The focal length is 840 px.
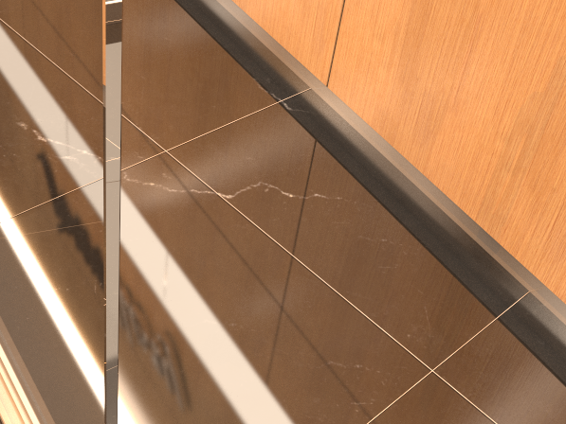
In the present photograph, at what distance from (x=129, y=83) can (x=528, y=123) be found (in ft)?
4.22

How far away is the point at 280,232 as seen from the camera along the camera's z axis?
2.25 metres

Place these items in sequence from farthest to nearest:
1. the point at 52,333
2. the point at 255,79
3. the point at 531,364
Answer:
1. the point at 255,79
2. the point at 531,364
3. the point at 52,333

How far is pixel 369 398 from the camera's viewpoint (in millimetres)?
1879

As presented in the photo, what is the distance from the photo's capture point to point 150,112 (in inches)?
101

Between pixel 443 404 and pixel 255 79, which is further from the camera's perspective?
pixel 255 79

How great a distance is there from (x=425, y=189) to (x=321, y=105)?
1.61 feet

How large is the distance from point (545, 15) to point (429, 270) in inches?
28.3

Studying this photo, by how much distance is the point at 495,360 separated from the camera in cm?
201

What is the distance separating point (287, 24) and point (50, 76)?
1.85 metres

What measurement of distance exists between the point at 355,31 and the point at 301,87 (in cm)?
41

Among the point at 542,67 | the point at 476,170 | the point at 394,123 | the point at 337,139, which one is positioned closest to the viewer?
the point at 542,67

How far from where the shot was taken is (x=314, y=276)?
214 cm

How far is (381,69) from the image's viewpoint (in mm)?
2370

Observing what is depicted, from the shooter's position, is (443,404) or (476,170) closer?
(443,404)

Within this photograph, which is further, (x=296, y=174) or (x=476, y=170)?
(x=296, y=174)

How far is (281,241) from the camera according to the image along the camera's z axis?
2220mm

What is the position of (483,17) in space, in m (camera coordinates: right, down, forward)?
(0.48, -0.46, 2.00)

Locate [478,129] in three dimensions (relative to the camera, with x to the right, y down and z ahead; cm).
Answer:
(49, -21, 212)

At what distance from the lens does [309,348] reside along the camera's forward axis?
6.43ft

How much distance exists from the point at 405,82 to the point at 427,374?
81cm

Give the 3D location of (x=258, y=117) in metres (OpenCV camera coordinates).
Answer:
(-0.08, -0.29, 2.63)

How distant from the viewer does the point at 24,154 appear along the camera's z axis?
113 centimetres
